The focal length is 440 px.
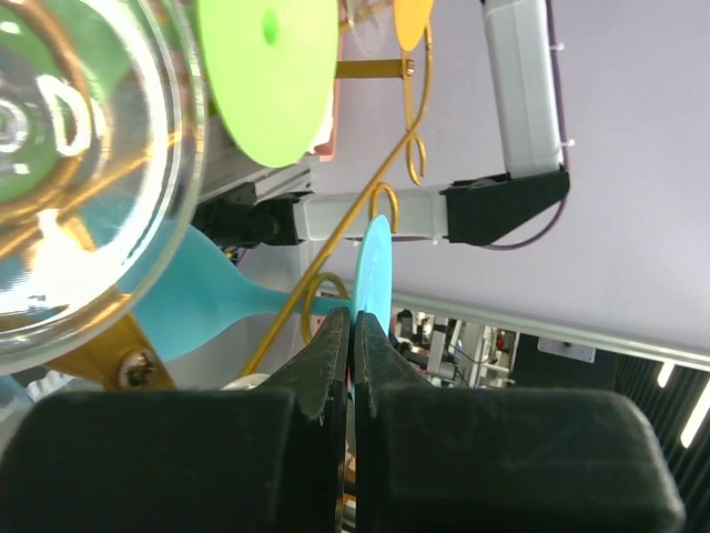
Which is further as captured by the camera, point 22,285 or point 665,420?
point 665,420

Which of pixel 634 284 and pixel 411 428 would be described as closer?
pixel 411 428

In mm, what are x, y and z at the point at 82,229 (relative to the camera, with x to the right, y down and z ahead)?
(-48, -7, 76)

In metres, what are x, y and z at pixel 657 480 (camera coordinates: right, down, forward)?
(0.021, 0.015, 0.030)

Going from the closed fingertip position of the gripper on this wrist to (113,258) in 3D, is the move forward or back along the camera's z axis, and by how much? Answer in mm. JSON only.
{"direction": "back", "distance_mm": 68}

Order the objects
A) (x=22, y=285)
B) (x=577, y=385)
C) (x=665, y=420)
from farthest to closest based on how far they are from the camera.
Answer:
(x=665, y=420) → (x=577, y=385) → (x=22, y=285)

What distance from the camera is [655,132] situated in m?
0.662

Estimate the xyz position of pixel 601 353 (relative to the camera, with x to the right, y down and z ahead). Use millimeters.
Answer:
(547, 189, 955)

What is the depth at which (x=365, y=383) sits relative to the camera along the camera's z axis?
8.3 centimetres

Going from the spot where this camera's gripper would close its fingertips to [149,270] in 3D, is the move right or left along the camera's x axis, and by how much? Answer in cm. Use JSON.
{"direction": "left", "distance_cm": 3.9}

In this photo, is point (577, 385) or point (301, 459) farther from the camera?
point (577, 385)

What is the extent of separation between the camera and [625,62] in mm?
639

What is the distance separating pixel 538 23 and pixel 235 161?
448 millimetres

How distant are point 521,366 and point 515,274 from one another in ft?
0.890

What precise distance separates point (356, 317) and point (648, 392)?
4843 mm

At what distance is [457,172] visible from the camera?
2.629ft

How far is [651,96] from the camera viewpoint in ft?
2.116

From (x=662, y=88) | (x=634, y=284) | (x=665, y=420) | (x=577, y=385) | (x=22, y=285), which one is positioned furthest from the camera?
(x=665, y=420)

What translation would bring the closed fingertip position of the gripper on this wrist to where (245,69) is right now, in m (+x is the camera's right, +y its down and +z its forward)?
(-0.025, -0.066, -0.043)

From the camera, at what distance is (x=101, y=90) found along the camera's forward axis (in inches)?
2.88

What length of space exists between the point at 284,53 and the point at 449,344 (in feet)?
3.325

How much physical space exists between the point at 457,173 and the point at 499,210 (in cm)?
35.4

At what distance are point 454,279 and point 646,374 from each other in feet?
13.666

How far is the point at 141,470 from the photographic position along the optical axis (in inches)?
1.20

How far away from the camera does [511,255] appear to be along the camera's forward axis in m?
0.830

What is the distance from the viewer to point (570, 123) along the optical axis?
699 millimetres

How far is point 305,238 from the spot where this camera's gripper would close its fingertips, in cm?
42.6
